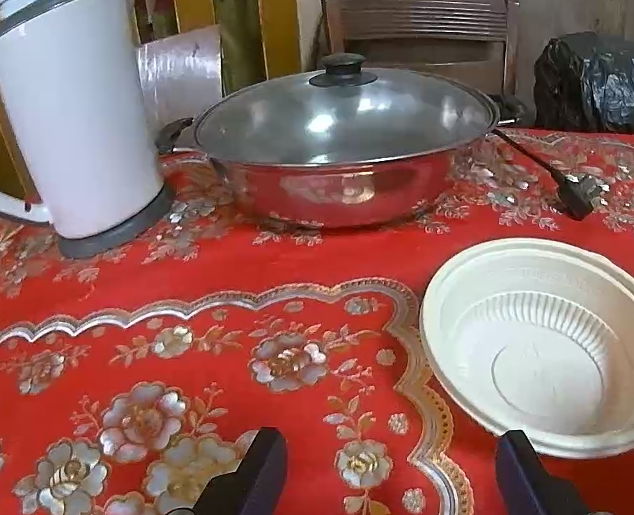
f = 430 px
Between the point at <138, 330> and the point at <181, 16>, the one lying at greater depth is the point at <181, 16>.
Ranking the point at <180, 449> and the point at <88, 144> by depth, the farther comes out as the point at <88, 144>.
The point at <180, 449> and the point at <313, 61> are 88.5 centimeters apart.
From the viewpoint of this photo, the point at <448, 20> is 73.2 centimeters away.
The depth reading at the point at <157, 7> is 77.9 centimeters.
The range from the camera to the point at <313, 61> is 90.6 centimeters.
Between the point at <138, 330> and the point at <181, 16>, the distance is 75.3 centimeters.
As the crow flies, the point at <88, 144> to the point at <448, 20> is 69.8 centimeters.
